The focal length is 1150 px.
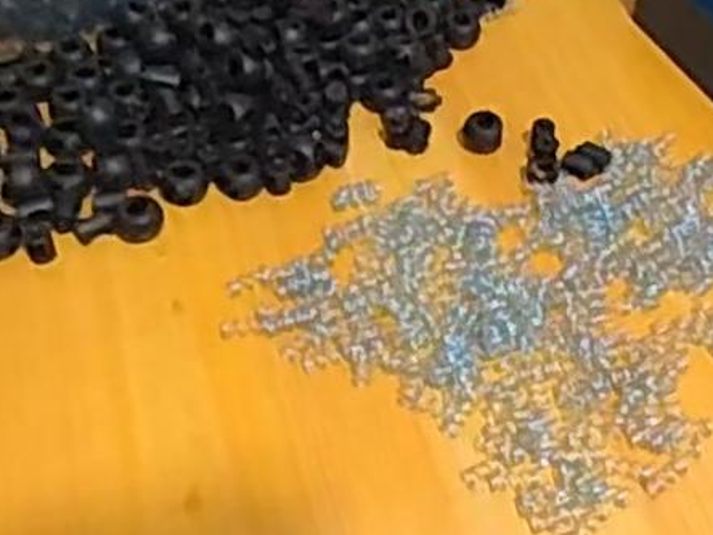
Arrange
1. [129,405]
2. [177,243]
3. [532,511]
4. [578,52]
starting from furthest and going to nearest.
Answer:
[578,52] > [177,243] > [129,405] > [532,511]

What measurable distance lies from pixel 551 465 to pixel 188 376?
127 mm

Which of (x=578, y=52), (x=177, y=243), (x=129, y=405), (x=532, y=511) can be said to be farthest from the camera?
(x=578, y=52)

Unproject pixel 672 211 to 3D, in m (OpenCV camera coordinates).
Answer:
(0.123, -0.022, 0.442)

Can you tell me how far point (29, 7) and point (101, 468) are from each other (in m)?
0.24

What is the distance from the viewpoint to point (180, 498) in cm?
37.5

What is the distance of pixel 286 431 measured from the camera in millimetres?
389

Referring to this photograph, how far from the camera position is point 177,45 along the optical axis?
494 mm

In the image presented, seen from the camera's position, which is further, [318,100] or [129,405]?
[318,100]

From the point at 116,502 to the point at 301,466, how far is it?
57mm

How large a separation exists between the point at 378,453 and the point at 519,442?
0.05m

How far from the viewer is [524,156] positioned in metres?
0.47

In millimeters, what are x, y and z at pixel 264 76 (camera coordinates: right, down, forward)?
(-37, -78, 476)

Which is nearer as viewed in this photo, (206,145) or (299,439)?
(299,439)

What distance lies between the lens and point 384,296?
41.9 centimetres

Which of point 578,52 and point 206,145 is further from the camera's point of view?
point 578,52

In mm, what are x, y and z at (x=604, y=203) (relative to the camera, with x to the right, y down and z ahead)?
(97, -25, 446)

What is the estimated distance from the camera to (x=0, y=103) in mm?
487

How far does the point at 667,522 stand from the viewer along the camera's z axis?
0.36m

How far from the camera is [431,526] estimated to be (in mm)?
363

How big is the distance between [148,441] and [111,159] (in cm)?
12.7

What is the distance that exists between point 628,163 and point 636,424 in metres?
0.13

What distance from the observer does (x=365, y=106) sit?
0.49 meters
